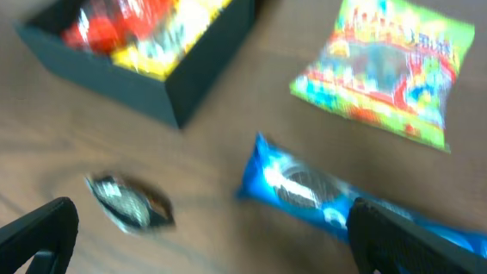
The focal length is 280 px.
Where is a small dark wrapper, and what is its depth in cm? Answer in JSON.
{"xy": [136, 205], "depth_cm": 22.1}
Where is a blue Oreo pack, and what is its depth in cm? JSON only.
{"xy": [294, 188], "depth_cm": 20.1}
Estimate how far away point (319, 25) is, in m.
0.36
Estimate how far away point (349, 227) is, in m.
0.10
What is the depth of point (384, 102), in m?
0.26
